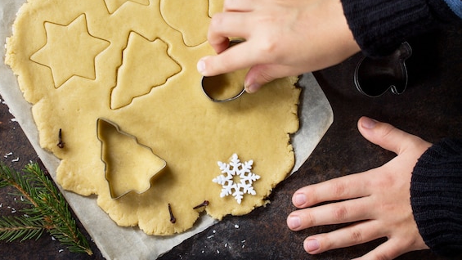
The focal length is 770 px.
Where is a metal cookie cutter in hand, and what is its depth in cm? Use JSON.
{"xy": [225, 83], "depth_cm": 77.0}
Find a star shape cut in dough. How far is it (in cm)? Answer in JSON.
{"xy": [69, 51], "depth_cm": 76.9}
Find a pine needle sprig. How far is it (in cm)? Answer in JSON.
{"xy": [56, 209], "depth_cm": 74.4}
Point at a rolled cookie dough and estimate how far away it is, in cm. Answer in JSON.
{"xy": [145, 79], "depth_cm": 77.0}
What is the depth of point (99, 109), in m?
0.767
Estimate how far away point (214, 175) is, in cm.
76.9
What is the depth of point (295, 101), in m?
0.772
